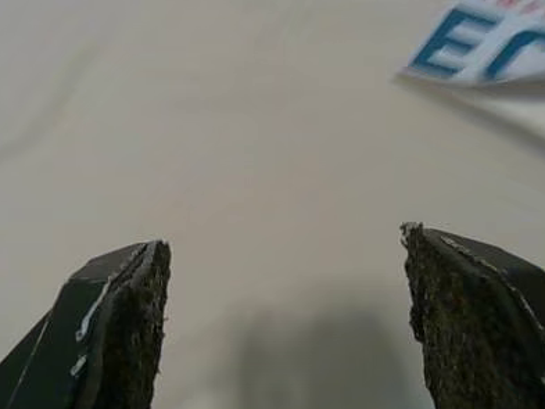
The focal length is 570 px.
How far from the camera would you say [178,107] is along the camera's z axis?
32.1 centimetres

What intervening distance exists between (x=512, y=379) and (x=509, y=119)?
22.3cm

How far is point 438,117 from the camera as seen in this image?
278 millimetres

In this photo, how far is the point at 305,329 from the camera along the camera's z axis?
0.857 ft

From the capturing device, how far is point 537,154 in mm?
262

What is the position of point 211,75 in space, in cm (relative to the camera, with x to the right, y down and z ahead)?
(-3.5, -7.3, 32.1)

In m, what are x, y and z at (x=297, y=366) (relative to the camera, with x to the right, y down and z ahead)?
(0.011, 0.073, 0.258)

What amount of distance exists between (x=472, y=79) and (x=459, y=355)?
213 millimetres

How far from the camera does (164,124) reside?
319 mm

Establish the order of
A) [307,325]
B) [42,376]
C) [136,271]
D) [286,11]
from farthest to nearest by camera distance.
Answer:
[286,11] → [307,325] → [136,271] → [42,376]

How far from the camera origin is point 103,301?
7.4cm

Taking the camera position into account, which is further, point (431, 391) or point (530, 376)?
point (431, 391)

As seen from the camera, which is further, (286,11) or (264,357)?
(286,11)

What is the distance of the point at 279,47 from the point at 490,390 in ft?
0.868

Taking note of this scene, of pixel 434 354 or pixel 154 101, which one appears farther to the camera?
pixel 154 101

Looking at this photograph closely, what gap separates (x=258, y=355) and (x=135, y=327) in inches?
7.38

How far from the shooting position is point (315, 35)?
31.2cm

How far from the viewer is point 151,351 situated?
97 millimetres

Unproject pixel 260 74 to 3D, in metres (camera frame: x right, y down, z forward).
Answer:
(-0.007, -0.071, 0.313)

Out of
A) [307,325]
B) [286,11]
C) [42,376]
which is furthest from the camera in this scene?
[286,11]

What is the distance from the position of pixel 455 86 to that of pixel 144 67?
0.577ft

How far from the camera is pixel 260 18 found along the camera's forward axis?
32.5 centimetres
